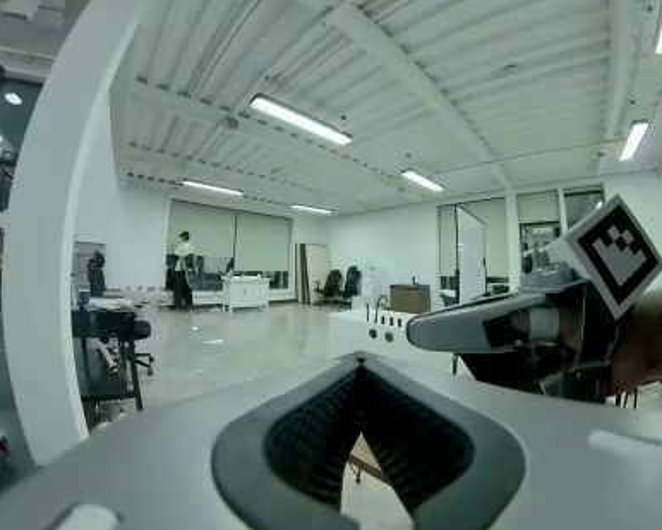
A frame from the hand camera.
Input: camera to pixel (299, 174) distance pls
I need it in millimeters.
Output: From the viewpoint of this photo, pixel (299, 174) is 4573 millimeters away.
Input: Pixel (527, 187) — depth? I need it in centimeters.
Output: Looking through the camera, pixel (527, 187) is about 393.9 centimeters away.
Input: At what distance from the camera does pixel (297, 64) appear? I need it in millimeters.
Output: From the lens, pixel (297, 64) is about 1889 millimeters away.
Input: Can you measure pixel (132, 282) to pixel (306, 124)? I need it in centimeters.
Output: The distance from pixel (132, 282) to pixel (306, 124) is 492.7 centimeters.
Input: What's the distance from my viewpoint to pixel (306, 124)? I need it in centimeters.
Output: Pixel (306, 124) is at a depth of 227.4 centimeters.
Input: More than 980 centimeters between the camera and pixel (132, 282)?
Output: No
